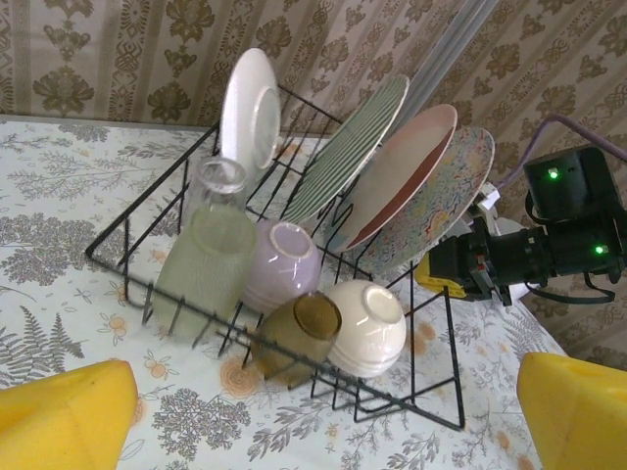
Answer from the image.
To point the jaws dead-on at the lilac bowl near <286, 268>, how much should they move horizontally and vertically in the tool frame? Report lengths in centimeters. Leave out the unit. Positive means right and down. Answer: (-3, 13)
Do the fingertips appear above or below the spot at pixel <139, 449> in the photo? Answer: Above.
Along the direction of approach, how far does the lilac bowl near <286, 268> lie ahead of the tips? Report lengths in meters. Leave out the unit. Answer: 0.27
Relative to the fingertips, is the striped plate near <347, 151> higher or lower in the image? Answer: Higher.
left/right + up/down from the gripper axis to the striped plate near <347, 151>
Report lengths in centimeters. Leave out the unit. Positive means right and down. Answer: (3, 3)
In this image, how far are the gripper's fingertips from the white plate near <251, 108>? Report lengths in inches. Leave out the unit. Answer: 17
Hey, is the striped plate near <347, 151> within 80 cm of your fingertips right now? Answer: Yes.
